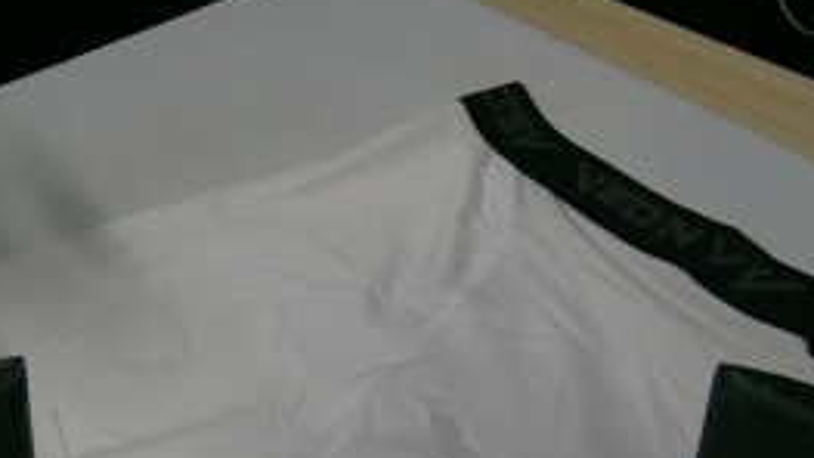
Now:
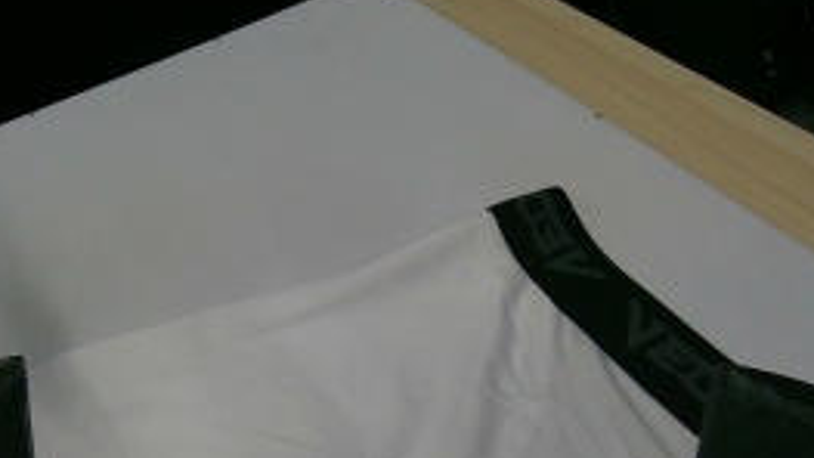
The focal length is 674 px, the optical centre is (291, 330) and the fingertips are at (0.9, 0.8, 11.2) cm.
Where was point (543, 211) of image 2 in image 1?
[505, 101]
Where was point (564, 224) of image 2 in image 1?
[523, 110]
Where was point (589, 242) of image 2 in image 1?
[545, 123]
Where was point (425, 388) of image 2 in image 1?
[409, 231]
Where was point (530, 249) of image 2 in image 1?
[495, 129]
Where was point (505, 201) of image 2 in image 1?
[473, 94]
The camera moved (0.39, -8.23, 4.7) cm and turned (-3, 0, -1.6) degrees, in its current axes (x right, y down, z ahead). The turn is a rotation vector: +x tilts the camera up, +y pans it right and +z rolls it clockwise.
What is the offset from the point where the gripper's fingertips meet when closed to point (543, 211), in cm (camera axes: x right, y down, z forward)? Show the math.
Match in image 1: (505, 101)
Lens distortion: small
With the camera's turn undone = (505, 101) rotated by (3, 0, 1.6) degrees = (516, 67)
Disparity in y = 67 - 211 = -144 px
Pixels from centre = 67 - 330 = -263 px
Depth = (focal length · move down - pixels from centre · move ahead) / disparity = (674 · (-8.23) - (-263) · 4.7) / (-144) = (-5547.02 - (-1236.1)) / (-144) = -4310.92 / (-144) = 29.9 cm
Right of the camera = (x - centre x) · depth / focal length = (543 - 291) · 29.9 / 674 = 11.2 cm
Down from the camera = (y - centre y) · depth / focal length = (211 - 330) · 29.9 / 674 = -5.3 cm
Offset = (right, down, depth) - fingertips = (11.2, -5.3, 29.9) - (0.9, 0.8, 11.2) = (10.3, -6.1, 18.7) cm
Would the fingertips close on that exact spot? no
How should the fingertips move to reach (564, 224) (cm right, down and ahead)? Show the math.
Match in image 1: (523, 110)
Lens distortion: small
With the camera's turn undone = (523, 110) rotated by (3, 0, 1.6) degrees = (534, 77)
Disparity in y = 77 - 224 = -147 px
Pixels from centre = 77 - 330 = -253 px
Depth = (focal length · move down - pixels from centre · move ahead) / disparity = (674 · (-8.23) - (-253) · 4.7) / (-147) = (-5547.02 - (-1189.1)) / (-147) = -4357.92 / (-147) = 29.6 cm
Right of the camera = (x - centre x) · depth / focal length = (564 - 291) · 29.6 / 674 = 12.0 cm
Down from the camera = (y - centre y) · depth / focal length = (224 - 330) · 29.6 / 674 = -4.7 cm
Offset = (right, down, depth) - fingertips = (12.0, -4.7, 29.6) - (0.9, 0.8, 11.2) = (11.1, -5.5, 18.4) cm
Would the fingertips close on that exact spot? no
